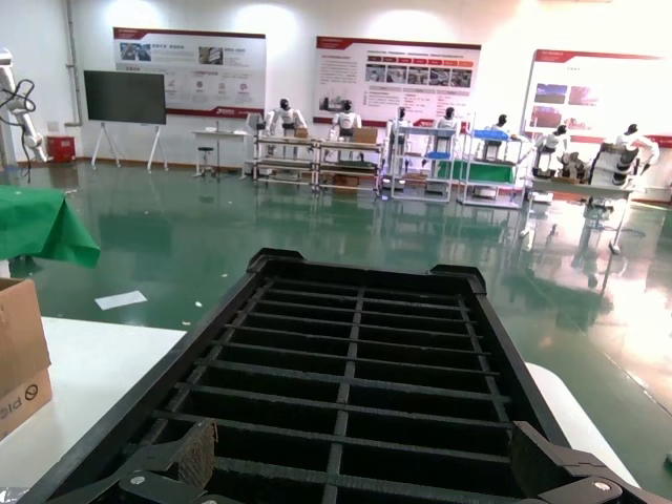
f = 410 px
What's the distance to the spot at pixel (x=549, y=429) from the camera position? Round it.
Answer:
0.3 meters.
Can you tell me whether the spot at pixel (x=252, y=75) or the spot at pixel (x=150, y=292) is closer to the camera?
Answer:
The spot at pixel (x=150, y=292).
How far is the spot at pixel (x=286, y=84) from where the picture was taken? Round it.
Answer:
6.4 meters.
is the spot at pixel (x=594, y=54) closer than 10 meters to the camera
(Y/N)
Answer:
Y.
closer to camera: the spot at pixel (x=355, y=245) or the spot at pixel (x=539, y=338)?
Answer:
The spot at pixel (x=539, y=338).
